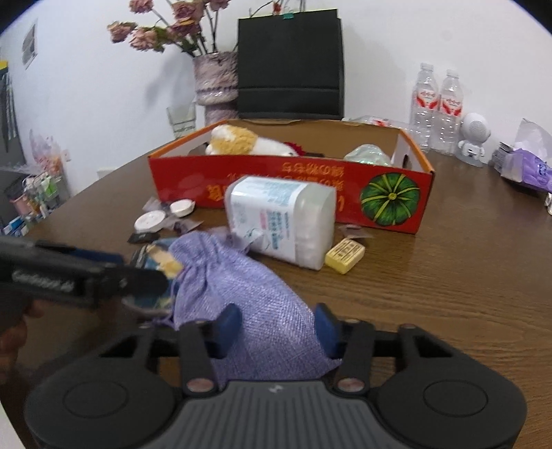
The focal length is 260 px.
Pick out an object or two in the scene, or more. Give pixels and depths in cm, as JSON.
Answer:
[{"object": "black chair", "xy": [290, 66], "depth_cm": 48.7}, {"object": "small yellow box", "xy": [345, 256], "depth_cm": 21.2}, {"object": "yellow plush toy", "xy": [242, 140], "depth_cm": 29.5}, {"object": "red cardboard box", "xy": [195, 175], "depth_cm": 28.5}, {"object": "purple cloth pouch", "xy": [242, 287], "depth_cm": 15.4}, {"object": "white plastic jar", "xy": [283, 221], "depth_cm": 19.3}]

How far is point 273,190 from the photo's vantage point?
194 millimetres

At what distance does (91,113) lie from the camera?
906mm

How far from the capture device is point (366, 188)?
0.774 feet

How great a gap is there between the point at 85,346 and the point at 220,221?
0.642 feet

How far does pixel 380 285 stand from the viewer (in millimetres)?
200

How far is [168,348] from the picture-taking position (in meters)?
0.081

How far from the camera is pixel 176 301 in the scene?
16.2 centimetres

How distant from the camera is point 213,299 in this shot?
153mm

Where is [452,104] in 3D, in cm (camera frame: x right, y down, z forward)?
(42.0, -34.7, 43.6)

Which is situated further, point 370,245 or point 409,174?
point 370,245

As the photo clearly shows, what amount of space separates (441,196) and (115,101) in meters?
1.226

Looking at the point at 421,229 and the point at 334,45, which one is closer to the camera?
the point at 421,229

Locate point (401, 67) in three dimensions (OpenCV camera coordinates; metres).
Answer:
(0.318, -0.465, 0.476)

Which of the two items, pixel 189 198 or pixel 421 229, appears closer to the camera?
pixel 421 229

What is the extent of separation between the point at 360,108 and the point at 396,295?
0.592 m

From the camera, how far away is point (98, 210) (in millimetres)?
347

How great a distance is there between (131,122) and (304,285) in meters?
1.086
